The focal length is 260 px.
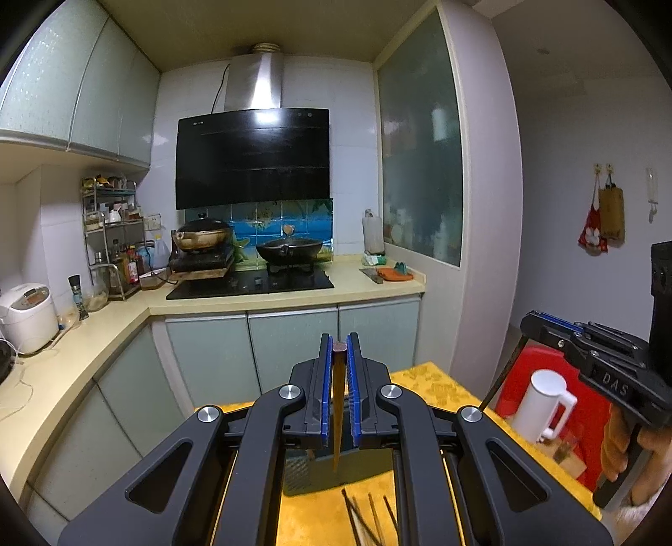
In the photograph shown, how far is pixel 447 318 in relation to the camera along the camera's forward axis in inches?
36.41

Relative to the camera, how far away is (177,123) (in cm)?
110.8

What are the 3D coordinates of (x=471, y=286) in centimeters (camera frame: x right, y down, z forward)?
(47.8, 2.7, 82.4)

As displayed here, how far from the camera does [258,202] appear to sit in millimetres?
1247

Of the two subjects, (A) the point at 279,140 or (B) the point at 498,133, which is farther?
(A) the point at 279,140

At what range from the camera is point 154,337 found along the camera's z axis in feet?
2.895

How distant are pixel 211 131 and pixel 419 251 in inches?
47.90

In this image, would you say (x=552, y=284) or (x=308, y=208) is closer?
(x=308, y=208)

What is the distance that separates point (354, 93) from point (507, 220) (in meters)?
1.181

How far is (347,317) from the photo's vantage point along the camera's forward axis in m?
1.044

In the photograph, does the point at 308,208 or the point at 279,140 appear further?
the point at 308,208

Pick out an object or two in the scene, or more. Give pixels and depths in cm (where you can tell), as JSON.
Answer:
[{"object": "yellow patterned tablecloth", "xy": [424, 378], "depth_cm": 62.7}, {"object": "brown wooden chopstick", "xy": [337, 412]}]

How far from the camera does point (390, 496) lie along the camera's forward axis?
0.310 metres

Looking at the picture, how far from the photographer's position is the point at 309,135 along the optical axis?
1.208 metres

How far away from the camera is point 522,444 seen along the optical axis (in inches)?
13.54

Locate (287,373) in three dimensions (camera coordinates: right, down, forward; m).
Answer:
(-0.211, 0.408, 1.056)

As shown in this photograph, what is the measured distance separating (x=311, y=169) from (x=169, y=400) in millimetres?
1338

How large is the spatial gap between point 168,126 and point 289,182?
0.869 m
